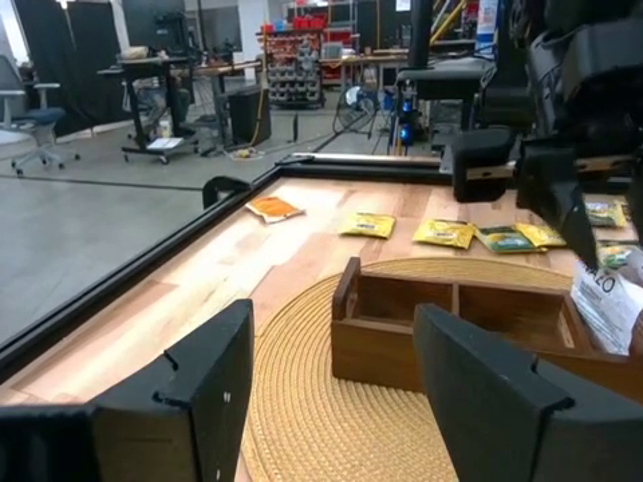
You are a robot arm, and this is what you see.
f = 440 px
1. Determine the axial distance between the fingertips and the sachets seen at (634,292).
A: 139 mm
B: 217 mm
A: 139 mm
2. quick check: the sachets seen at (634,292) left or right of the tool tip
A: right
B: left
A: right
